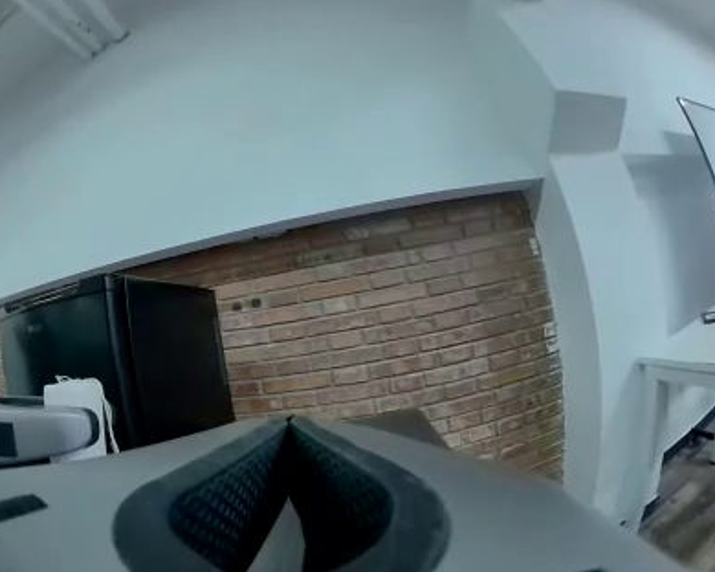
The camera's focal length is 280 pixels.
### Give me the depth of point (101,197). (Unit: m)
0.772

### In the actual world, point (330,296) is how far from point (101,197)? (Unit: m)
1.001

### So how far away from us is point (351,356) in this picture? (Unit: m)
0.920

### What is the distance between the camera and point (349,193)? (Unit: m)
0.836

